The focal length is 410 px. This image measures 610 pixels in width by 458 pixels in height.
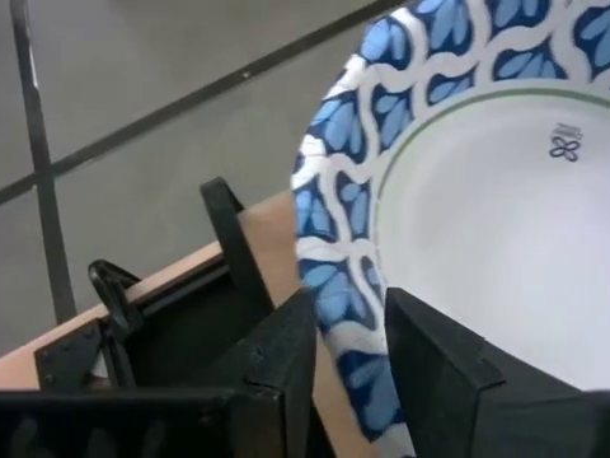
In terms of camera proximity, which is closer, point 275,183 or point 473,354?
point 473,354

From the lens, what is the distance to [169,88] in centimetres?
169.3

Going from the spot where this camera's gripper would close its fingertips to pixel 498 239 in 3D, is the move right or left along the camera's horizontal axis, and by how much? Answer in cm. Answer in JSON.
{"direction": "right", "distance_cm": 6.7}

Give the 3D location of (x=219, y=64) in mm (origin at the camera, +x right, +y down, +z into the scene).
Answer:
(-349, -670, 1687)

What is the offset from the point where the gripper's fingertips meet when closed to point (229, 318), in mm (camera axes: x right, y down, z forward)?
(-75, 54, 234)

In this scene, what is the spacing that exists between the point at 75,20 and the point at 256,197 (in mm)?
1437

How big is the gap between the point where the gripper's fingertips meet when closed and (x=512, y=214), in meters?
0.100

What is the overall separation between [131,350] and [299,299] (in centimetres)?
30.3

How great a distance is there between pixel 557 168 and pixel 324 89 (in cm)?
143.5

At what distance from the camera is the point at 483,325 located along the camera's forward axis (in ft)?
0.513

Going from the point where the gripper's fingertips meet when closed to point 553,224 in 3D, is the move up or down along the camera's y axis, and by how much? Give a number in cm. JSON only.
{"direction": "up", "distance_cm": 2.2}

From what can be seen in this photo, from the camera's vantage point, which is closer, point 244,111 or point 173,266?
point 173,266

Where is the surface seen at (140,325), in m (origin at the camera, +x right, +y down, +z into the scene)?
(-0.138, 0.081, 0.347)

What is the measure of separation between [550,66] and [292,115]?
138.8cm

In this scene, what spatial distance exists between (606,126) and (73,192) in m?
1.732

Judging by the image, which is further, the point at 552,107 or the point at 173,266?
the point at 173,266

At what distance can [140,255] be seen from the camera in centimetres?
140.2

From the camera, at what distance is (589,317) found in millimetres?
154

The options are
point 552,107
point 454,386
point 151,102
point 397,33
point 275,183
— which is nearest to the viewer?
point 454,386

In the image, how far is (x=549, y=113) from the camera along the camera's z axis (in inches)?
6.85

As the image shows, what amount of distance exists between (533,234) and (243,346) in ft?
0.468

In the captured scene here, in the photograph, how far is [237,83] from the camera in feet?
5.333

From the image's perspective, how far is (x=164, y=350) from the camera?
0.342 m

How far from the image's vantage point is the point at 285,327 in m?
0.079

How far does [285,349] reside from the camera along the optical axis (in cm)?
7.0

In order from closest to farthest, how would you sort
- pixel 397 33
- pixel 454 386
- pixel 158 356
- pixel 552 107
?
pixel 454 386, pixel 397 33, pixel 552 107, pixel 158 356

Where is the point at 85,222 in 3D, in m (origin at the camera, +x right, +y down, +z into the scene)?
(-0.796, -0.025, 1.506)
